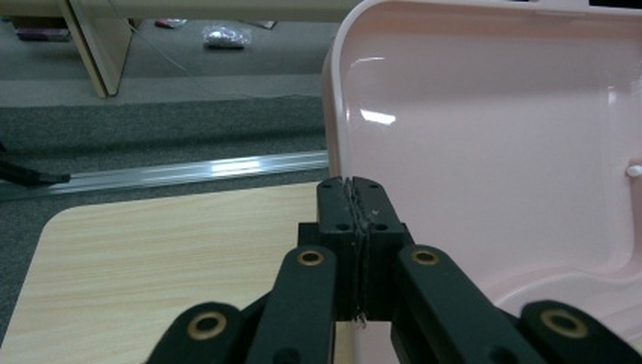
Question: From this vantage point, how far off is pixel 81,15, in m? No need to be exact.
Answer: 1.14 meters.

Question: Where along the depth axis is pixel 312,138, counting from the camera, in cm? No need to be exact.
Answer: 137 centimeters.

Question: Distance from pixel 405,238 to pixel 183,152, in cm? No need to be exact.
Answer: 127 centimeters.

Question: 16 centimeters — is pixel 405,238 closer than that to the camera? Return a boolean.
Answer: True

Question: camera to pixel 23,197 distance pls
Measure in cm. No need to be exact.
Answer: 100 centimeters.

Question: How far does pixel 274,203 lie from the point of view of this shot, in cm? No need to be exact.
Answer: 35 centimeters.

